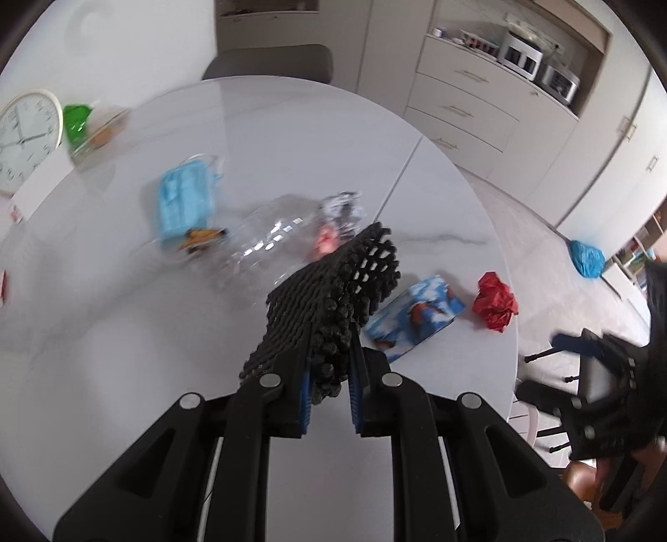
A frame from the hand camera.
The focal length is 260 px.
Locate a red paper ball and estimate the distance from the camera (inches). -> (496, 300), 8.6 in
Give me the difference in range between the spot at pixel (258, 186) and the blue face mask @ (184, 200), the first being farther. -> 2.4 in.
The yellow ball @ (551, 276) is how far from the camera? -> Not in frame.
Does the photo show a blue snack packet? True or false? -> True.
